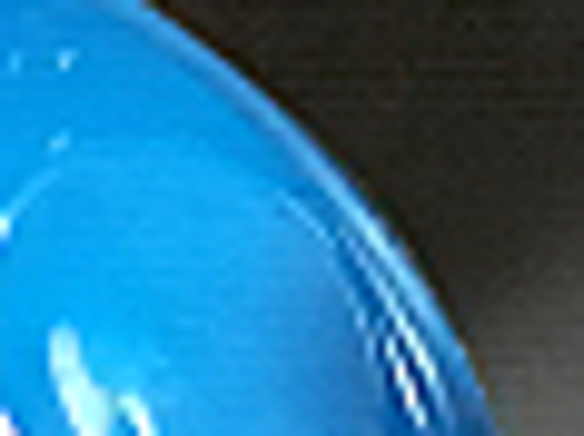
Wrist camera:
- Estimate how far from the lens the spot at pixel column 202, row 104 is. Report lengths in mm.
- 156 millimetres
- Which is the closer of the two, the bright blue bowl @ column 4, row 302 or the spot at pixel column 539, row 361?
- The bright blue bowl @ column 4, row 302
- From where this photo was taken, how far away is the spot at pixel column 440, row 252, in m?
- 0.408 metres
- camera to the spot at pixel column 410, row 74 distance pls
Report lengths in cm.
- 42.4 centimetres
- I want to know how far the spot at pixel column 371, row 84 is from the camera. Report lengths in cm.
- 43.0 centimetres
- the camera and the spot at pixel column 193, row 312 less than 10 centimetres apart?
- No
